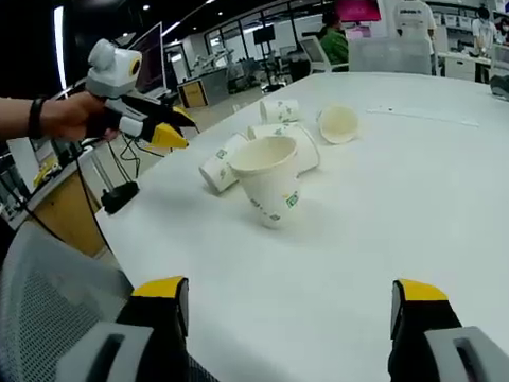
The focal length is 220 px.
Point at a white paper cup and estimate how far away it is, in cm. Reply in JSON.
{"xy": [271, 203], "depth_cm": 23.4}
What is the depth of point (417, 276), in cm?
16.8
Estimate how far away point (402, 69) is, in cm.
91.6
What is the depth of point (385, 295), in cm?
16.3
